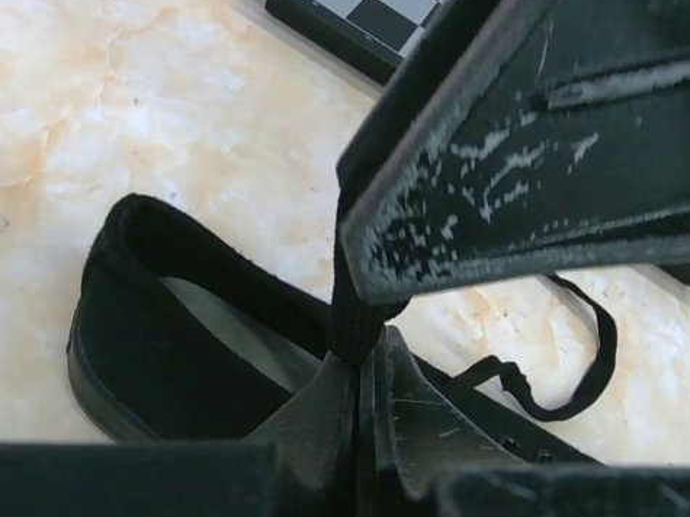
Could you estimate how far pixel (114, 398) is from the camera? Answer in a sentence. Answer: The depth of pixel (114, 398) is 19.3 cm.
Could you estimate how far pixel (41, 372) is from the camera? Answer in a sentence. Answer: The depth of pixel (41, 372) is 21.7 cm.
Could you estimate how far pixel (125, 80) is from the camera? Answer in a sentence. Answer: The depth of pixel (125, 80) is 30.0 cm.
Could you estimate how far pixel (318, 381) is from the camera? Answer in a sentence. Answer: The depth of pixel (318, 381) is 11.1 cm.
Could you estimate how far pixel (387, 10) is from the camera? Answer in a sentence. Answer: The depth of pixel (387, 10) is 37.3 cm.
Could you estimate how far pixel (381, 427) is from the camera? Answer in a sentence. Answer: The depth of pixel (381, 427) is 9.0 cm.
